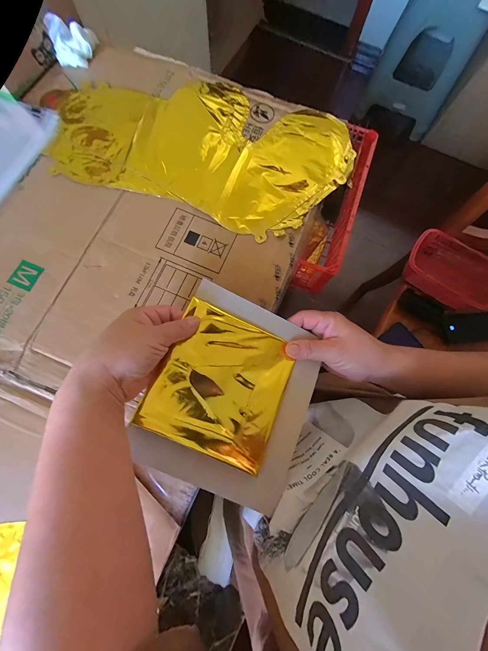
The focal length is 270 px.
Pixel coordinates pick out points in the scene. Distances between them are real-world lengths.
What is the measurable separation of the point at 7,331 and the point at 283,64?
6.293ft

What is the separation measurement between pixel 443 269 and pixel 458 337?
0.224 m

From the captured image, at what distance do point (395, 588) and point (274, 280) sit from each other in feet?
0.950

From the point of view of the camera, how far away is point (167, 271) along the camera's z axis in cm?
34.2

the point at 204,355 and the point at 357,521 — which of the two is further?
the point at 204,355

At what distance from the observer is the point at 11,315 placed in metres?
0.320

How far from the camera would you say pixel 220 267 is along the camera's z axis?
0.348m

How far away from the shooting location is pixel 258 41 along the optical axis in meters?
1.465

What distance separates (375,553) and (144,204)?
41.9 cm

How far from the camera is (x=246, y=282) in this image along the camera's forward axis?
34.8 cm

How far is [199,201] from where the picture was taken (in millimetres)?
367

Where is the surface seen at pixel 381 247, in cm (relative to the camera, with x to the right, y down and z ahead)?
(67.4, -38.3, 131.5)

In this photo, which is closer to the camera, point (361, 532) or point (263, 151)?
point (361, 532)

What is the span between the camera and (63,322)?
32.1 centimetres

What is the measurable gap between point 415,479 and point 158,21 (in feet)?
5.282

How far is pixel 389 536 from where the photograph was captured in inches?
6.83

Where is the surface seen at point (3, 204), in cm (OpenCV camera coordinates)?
(-32.0, -16.1, 35.8)

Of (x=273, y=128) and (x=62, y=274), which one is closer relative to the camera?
(x=62, y=274)

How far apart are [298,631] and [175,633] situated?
3.31 inches

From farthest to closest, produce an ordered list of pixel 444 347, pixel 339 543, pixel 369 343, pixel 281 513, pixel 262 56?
1. pixel 262 56
2. pixel 444 347
3. pixel 369 343
4. pixel 281 513
5. pixel 339 543

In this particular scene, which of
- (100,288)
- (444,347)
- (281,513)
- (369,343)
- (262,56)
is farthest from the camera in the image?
(262,56)

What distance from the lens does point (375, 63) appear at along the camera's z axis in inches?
61.19

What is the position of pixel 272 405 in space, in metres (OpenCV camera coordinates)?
(0.032, 0.088, 0.297)
